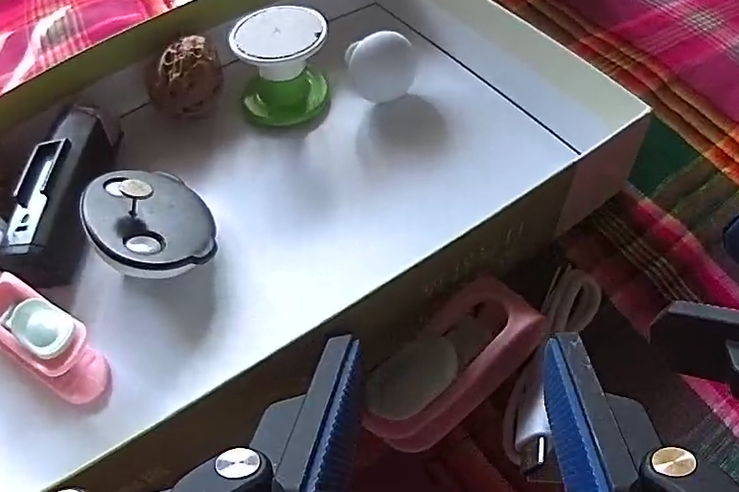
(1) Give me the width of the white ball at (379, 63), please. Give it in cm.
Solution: Roughly 2.5 centimetres.
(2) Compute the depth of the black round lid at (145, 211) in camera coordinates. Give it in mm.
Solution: About 154 millimetres from the camera.
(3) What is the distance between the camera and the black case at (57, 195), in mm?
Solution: Somewhere near 152 millimetres.
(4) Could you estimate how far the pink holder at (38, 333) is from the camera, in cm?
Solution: 12.1 centimetres, roughly.
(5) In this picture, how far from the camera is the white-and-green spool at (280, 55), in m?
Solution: 0.181 metres from the camera.
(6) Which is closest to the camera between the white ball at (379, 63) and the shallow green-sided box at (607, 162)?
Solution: The shallow green-sided box is nearer the lens.
